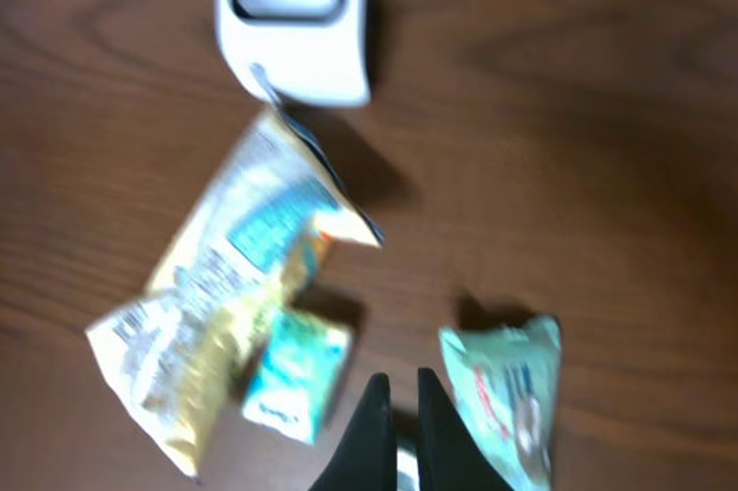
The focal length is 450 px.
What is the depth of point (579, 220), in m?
0.292
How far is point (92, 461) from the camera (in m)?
0.313
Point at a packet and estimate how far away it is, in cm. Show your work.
Pixel: (172, 343)
Edge pixels: (131, 415), (330, 169)
Apparent size = sqrt((330 - 131)^2 + (415 - 169)^2) = 316 px
Physical size ≈ 17.3 cm
Distance = focal length * physical size / apparent size = 450 * 17.3 / 316 = 24.6 cm
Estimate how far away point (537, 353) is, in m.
0.262
